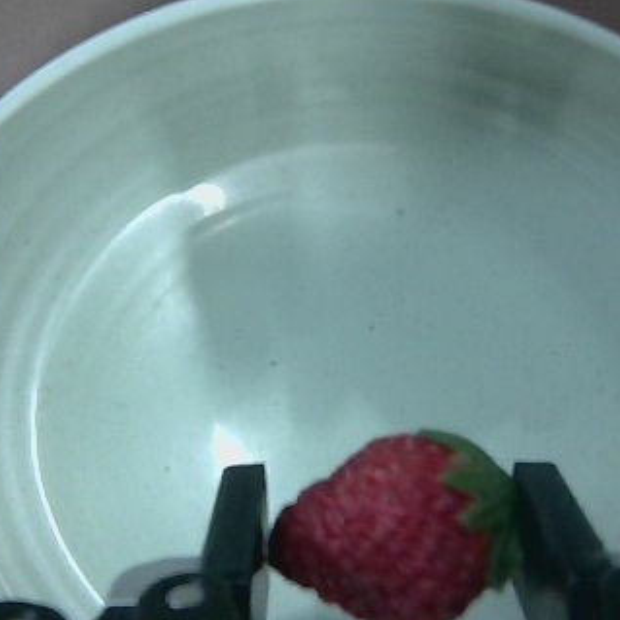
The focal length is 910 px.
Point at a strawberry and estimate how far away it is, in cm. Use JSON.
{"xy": [405, 533], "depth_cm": 13.4}
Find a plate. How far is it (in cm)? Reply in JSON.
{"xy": [298, 218], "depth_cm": 17.4}
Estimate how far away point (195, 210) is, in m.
0.17
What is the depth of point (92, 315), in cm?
18.0
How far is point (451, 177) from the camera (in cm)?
17.0
